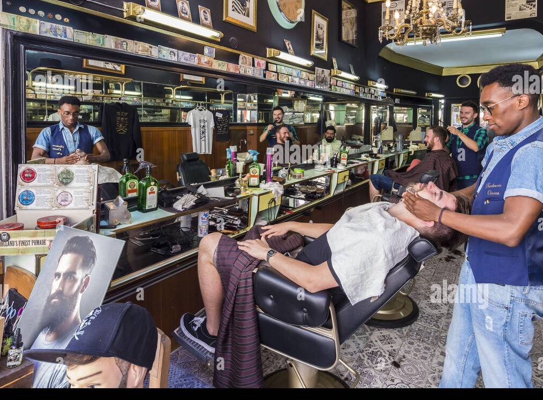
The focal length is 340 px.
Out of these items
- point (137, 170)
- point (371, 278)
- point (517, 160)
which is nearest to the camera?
point (517, 160)

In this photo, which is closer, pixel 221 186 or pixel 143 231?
pixel 143 231

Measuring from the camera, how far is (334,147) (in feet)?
16.8

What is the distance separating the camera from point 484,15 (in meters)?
4.73

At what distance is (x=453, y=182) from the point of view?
3827 millimetres

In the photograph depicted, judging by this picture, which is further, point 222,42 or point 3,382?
point 222,42

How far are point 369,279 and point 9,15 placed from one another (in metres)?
2.12

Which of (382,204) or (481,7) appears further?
(481,7)

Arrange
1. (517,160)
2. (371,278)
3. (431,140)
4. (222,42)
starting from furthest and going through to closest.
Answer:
1. (431,140)
2. (222,42)
3. (371,278)
4. (517,160)

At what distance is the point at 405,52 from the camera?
28.0 feet

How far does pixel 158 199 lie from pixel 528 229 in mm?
2217

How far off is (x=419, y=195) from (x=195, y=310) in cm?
184

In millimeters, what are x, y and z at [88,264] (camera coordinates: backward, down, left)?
(-1355, 237, 681)

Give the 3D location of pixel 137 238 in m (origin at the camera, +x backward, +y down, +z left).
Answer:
(-2.55, 0.27, 0.95)

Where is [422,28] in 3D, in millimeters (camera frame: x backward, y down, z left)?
(-3328, -1811, -1592)

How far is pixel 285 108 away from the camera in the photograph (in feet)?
13.1

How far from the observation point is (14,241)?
59.7 inches

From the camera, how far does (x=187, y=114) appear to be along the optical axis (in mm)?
2805

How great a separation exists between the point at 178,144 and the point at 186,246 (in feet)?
2.69

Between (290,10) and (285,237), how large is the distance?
305cm

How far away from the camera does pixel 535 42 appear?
25.4 feet

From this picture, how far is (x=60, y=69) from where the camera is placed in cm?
195

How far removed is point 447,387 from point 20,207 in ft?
7.18
